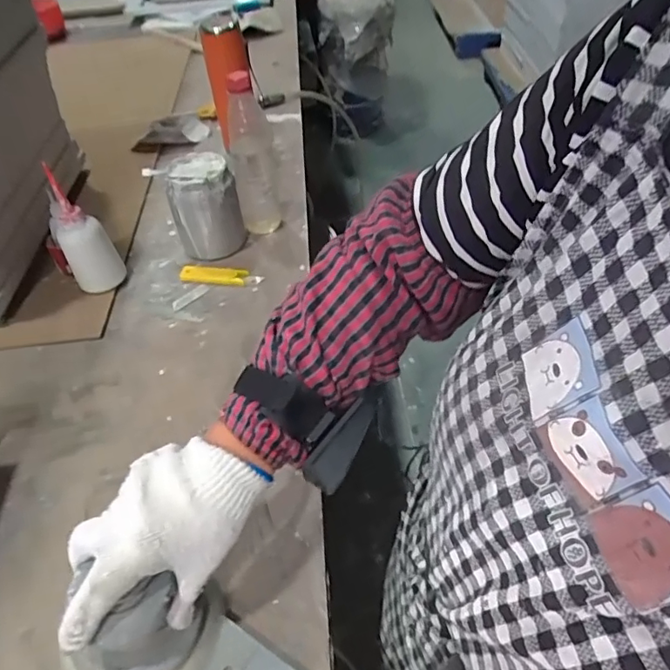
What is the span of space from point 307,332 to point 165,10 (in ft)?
4.719

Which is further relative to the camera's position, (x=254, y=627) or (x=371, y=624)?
(x=371, y=624)

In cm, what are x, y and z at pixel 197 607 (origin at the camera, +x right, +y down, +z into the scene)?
(-9.9, 19.6, 38.3)

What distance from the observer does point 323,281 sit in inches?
15.37

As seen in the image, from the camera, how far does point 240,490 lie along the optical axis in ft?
1.172

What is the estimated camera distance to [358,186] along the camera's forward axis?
2.092 metres

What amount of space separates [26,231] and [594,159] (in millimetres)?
721

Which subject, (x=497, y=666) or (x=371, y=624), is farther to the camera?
(x=371, y=624)

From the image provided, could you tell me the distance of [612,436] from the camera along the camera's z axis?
0.199 meters

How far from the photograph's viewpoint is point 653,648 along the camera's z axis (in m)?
0.189

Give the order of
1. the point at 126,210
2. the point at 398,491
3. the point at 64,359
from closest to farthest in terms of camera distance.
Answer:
the point at 64,359, the point at 126,210, the point at 398,491

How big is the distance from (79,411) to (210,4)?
1.283 m

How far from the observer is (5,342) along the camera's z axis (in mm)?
638

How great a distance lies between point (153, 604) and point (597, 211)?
341mm

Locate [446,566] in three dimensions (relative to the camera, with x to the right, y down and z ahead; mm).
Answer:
(62, 128, 299)

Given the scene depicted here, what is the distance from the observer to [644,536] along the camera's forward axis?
194 millimetres

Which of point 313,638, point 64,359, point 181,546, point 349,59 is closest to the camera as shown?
point 181,546

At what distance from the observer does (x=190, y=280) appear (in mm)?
707

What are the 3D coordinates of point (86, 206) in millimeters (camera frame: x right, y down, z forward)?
(-402, -206, 872)

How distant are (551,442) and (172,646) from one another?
0.303 metres

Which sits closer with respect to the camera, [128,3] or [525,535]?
[525,535]

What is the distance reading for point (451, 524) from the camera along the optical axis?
0.961 ft

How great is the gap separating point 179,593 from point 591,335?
30.5 centimetres
